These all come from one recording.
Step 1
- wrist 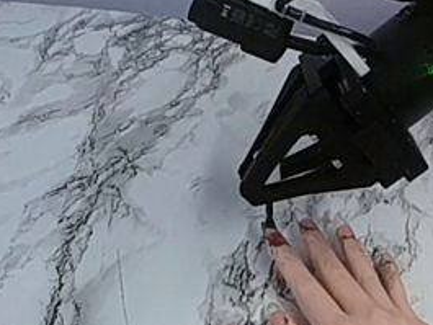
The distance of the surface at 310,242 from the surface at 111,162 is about 17.6 cm.
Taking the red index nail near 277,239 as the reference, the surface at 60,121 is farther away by 13.5 cm.
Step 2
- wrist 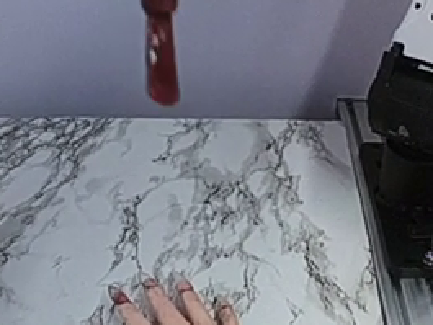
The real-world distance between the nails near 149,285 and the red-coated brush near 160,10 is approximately 35.2 cm.
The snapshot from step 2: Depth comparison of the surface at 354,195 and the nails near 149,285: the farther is the surface at 354,195.
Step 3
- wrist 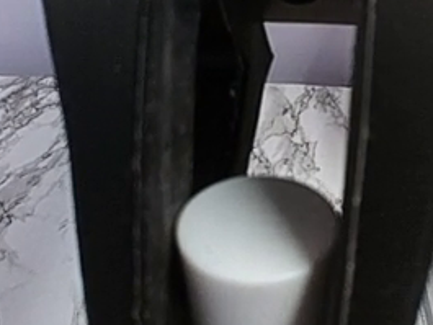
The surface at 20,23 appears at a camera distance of 67.5 cm.
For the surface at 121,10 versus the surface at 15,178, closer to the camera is the surface at 121,10.
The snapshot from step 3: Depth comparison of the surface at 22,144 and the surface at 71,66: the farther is the surface at 22,144.
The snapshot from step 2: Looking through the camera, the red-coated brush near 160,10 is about 7.0 cm away.
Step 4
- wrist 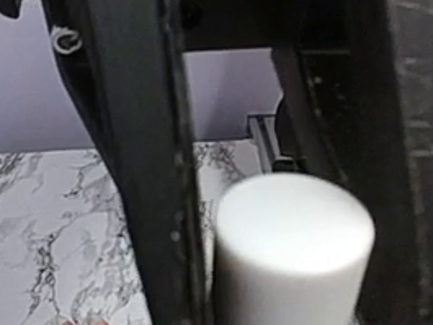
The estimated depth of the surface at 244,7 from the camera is 11.2 cm.
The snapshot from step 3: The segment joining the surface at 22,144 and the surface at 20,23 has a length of 22.5 cm.
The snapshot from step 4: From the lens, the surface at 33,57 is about 63.3 cm away.
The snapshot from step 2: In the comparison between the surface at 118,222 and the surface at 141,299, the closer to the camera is the surface at 141,299.
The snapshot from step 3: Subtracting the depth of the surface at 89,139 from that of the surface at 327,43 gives 58.5 cm.
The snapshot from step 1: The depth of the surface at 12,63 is 55.2 cm.
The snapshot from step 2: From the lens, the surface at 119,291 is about 38.7 cm away.
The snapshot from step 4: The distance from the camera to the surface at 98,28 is 5.3 cm.
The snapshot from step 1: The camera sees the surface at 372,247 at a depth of 36.5 cm.
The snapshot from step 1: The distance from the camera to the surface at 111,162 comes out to 43.5 cm.
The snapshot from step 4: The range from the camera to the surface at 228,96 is 68.2 cm.
